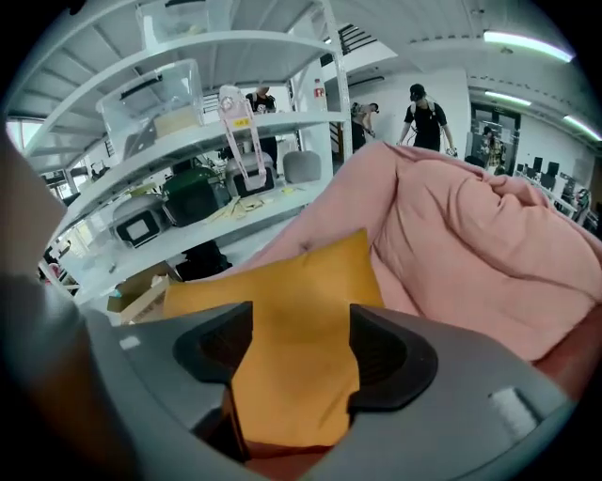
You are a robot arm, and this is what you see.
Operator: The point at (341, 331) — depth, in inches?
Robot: Roughly 6.8 inches.
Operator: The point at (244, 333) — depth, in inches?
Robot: Roughly 2.9 inches.
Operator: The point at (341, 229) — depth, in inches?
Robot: Roughly 11.5 inches.
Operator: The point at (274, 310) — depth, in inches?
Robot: Roughly 7.4 inches.
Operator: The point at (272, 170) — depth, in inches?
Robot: Roughly 32.9 inches.
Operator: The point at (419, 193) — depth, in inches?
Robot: Roughly 7.5 inches.
